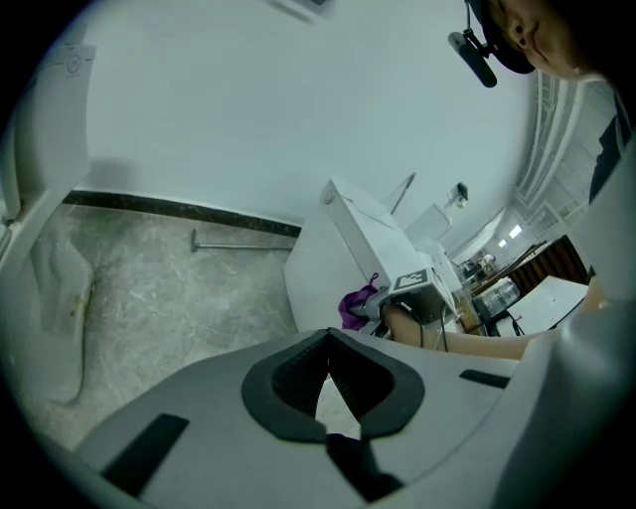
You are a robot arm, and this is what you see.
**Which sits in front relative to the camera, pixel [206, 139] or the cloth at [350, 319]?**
Pixel [206, 139] and the cloth at [350, 319] differ in depth, and the closer of them is the cloth at [350, 319].

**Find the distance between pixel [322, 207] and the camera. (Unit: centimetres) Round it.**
Pixel [322, 207] is at a depth of 50 cm.

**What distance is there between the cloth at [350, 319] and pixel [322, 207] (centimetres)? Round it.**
distance from the cloth at [350, 319] to pixel [322, 207] is roughly 37 cm

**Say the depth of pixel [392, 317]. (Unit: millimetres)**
Pixel [392, 317] appears at a camera distance of 198 mm.

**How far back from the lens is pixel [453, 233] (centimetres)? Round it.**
The range from the camera to pixel [453, 233] is 203 cm.

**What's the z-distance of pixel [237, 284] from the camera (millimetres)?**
In this image, the depth of pixel [237, 284] is roughly 579 mm.

